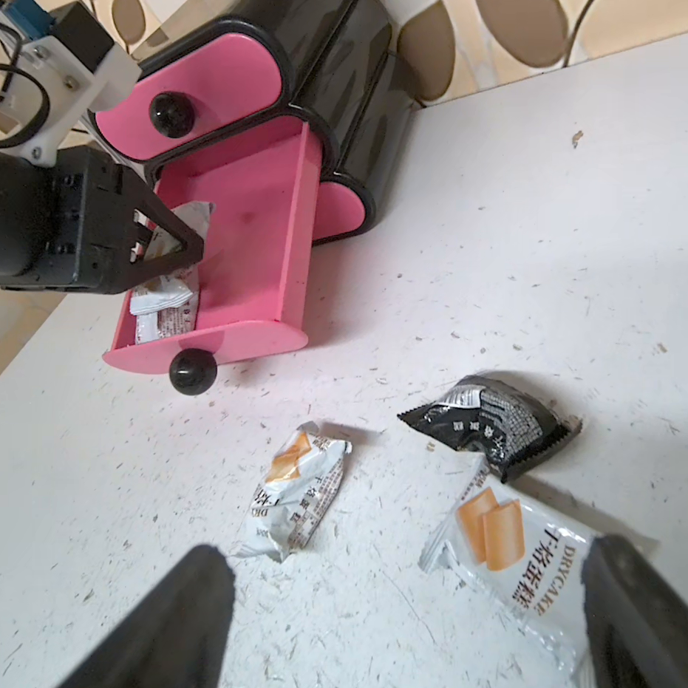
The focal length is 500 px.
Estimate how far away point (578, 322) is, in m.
0.286
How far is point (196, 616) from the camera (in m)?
0.081
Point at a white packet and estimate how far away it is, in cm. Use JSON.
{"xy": [295, 492], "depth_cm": 28.1}
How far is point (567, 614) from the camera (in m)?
0.191
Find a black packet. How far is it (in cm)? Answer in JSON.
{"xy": [487, 418], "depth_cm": 24.3}
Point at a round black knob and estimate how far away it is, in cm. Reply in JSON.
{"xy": [172, 110], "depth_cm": 36.7}
